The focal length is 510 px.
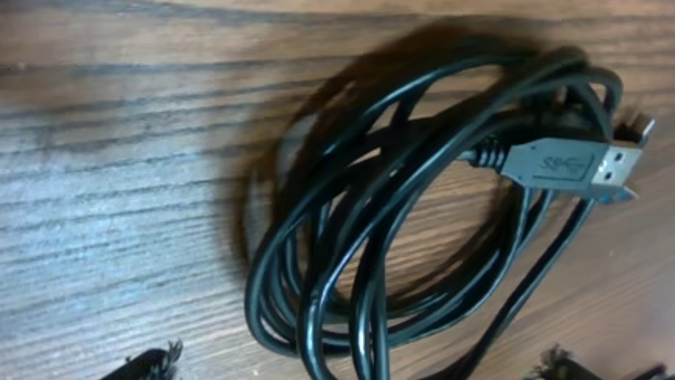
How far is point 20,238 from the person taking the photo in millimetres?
112

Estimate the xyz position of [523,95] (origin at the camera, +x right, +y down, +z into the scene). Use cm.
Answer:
(4.8, -2.4, 12.7)

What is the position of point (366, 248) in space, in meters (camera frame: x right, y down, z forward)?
(0.008, 0.015, 0.127)

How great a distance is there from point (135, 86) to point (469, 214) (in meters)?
0.120

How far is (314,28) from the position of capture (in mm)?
113

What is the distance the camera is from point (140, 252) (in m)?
0.128

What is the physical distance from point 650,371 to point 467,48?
482 millimetres

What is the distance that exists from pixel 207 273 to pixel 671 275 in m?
0.320

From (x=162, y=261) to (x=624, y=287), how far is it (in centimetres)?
27.8

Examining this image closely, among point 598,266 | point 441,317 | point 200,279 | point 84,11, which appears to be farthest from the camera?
point 598,266

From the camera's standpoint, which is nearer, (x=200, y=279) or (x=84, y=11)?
(x=84, y=11)

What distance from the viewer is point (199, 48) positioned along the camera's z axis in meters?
0.105

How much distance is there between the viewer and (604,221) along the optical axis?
0.761ft

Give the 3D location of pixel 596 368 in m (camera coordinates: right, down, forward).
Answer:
(0.199, 0.137, 0.372)

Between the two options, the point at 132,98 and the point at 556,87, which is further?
the point at 556,87

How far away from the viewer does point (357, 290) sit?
0.132m

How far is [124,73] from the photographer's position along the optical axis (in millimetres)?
102

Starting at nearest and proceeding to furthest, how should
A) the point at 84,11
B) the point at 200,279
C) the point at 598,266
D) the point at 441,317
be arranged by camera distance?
the point at 84,11 → the point at 200,279 → the point at 441,317 → the point at 598,266

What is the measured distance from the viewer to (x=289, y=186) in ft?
0.441

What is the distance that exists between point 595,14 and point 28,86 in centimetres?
14.8

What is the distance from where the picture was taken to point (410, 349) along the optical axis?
0.724ft

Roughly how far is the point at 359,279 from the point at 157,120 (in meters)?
0.062
